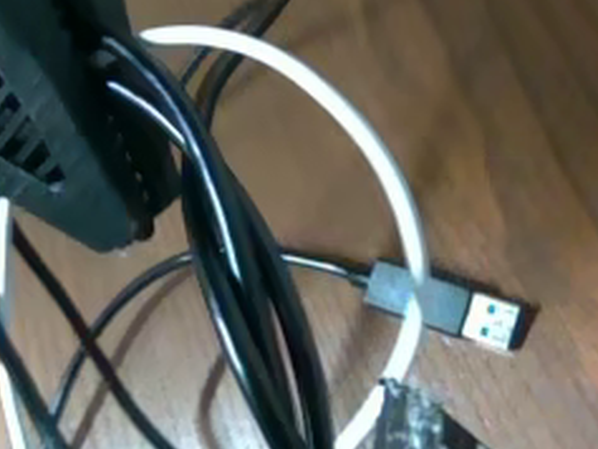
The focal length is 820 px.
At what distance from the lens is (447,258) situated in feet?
0.787

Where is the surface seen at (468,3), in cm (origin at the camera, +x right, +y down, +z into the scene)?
(5.2, -6.9, 26.5)

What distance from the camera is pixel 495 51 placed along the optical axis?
25.5 cm

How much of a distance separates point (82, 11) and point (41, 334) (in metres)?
0.182

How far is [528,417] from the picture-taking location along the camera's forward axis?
218mm

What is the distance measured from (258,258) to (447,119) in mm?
145

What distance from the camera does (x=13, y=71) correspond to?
0.126m

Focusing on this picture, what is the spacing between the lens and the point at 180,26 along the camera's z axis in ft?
1.005

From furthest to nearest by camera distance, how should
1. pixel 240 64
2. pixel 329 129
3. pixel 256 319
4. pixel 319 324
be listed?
pixel 240 64
pixel 329 129
pixel 319 324
pixel 256 319

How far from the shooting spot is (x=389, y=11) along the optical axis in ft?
0.905

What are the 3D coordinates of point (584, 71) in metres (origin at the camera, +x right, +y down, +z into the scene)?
(0.078, -0.043, 0.242)

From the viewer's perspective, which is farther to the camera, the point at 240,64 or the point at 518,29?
the point at 240,64

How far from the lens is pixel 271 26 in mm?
295

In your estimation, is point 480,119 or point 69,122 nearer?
point 69,122

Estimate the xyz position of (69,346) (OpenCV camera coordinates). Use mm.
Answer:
(-81, 43, 283)

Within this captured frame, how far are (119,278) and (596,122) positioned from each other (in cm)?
15.7

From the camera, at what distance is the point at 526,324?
0.226 metres

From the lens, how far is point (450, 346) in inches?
9.09

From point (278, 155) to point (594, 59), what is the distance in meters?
0.097

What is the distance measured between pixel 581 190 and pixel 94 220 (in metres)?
0.142

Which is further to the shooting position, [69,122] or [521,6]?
[521,6]

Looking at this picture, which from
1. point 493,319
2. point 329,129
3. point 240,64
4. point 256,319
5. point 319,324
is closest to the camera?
point 256,319

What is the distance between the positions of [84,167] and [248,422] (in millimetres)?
133
